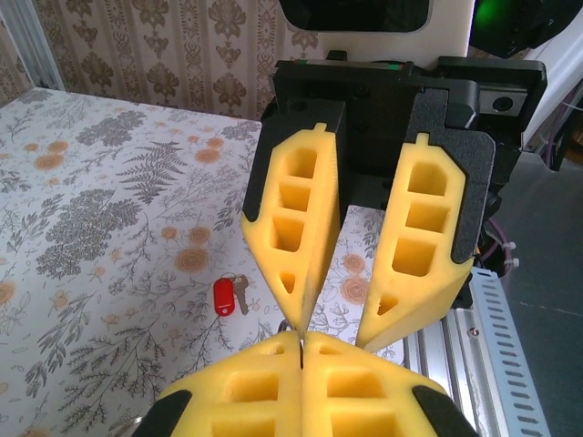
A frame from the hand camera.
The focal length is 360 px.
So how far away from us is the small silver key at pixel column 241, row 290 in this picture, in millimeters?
~408 mm
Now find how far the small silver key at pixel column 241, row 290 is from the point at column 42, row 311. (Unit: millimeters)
~208 mm
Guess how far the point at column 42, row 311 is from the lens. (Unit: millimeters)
~367 mm
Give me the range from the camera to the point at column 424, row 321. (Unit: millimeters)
~107 mm
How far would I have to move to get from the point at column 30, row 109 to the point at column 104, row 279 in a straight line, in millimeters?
~448 mm
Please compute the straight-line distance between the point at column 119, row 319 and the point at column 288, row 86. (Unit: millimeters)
~338 mm
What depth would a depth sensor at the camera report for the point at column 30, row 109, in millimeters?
~641 mm
